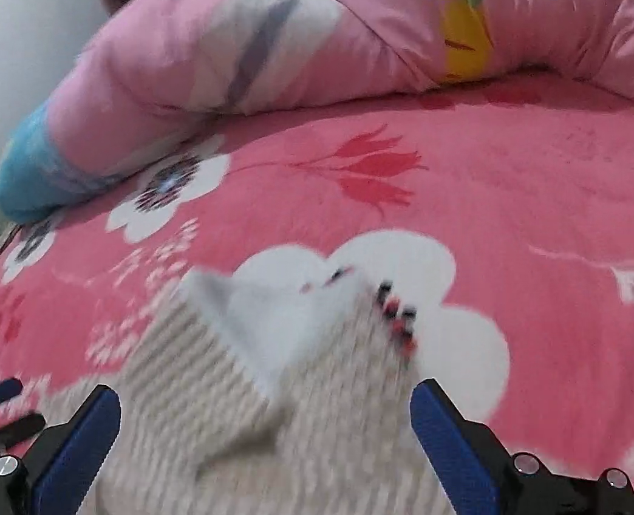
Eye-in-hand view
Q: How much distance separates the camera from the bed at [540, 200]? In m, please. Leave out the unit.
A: 0.272
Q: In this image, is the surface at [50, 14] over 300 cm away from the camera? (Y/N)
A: N.
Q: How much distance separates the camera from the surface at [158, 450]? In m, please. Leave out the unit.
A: 0.202
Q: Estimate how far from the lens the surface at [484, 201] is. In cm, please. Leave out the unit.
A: 29.3
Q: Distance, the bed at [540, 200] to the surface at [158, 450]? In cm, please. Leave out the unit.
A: 34.3
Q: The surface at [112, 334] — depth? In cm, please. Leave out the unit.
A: 35.1
